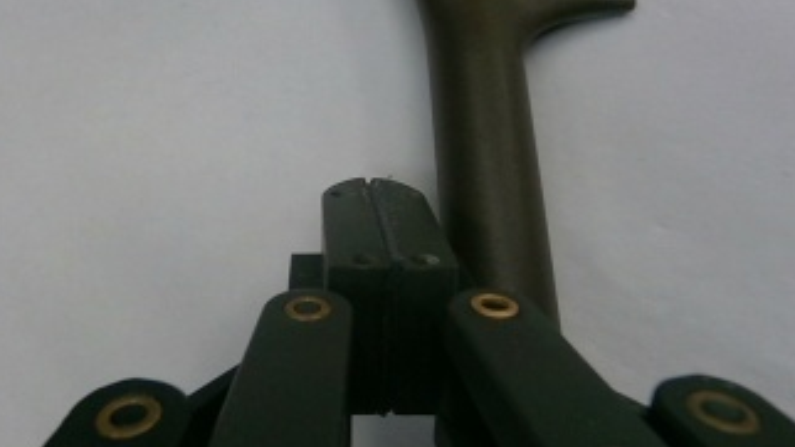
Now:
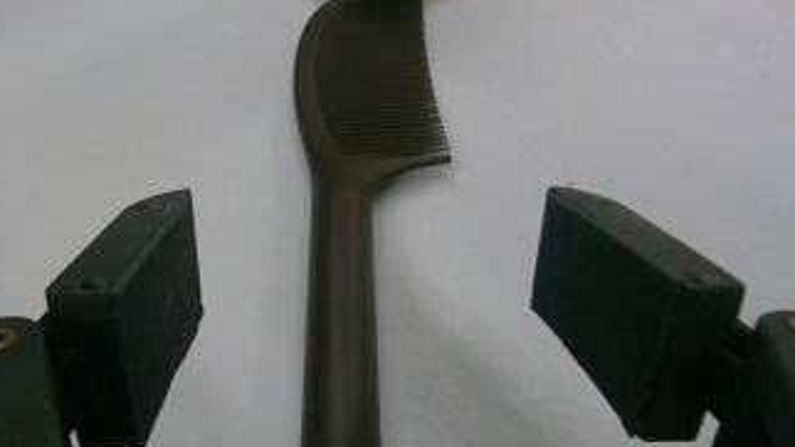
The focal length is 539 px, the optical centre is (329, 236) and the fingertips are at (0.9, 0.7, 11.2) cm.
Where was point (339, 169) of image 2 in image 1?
[467, 7]
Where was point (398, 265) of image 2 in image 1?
[563, 150]
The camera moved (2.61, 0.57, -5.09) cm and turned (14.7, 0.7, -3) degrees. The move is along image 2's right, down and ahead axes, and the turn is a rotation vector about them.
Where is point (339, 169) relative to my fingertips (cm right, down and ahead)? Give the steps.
Same point in image 1: (467, 7)
Lens distortion: small
With the camera's turn undone = (467, 7) rotated by (-14.7, -0.7, 3) degrees = (458, 164)
Shift in x = 458 - 339 = 119 px
Pixels from centre = 458 - 329 = 129 px
Depth = (focal length · move right - pixels from centre · move ahead) / shift = (539 · 2.61 - 129 · (-5.09)) / 119 = (1406.79 - (-656.61)) / 119 = 2063.4 / 119 = 17.3 cm
Right of the camera = (x - centre x) · depth / focal length = (339 - 329) · 17.3 / 539 = 0.3 cm
Down from the camera = (y - centre y) · depth / focal length = (169 - 236) · 17.3 / 539 = -2.2 cm
From the fingertips = (right, down, depth) - fingertips = (0.3, -2.2, 17.3) - (0.9, 0.7, 11.2) = (-0.6, -2.9, 6.1) cm
If I closed now, would that point be between the fingertips? no
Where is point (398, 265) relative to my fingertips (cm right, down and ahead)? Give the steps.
Same point in image 1: (563, 150)
Lens distortion: small
With the camera's turn undone = (563, 150) rotated by (-14.7, -0.7, 3) degrees = (555, 301)
Shift in x = 555 - 398 = 157 px
Pixels from centre = 555 - 329 = 226 px
Depth = (focal length · move right - pixels from centre · move ahead) / shift = (539 · 2.61 - 226 · (-5.09)) / 157 = (1406.79 - (-1150.34)) / 157 = 2557.13 / 157 = 16.3 cm
Right of the camera = (x - centre x) · depth / focal length = (398 - 329) · 16.3 / 539 = 2.1 cm
Down from the camera = (y - centre y) · depth / focal length = (265 - 236) · 16.3 / 539 = 0.9 cm
From the fingertips = (right, down, depth) - fingertips = (2.1, 0.9, 16.3) - (0.9, 0.7, 11.2) = (1.2, 0.2, 5.1) cm
If I closed now, would that point be between the fingertips? no
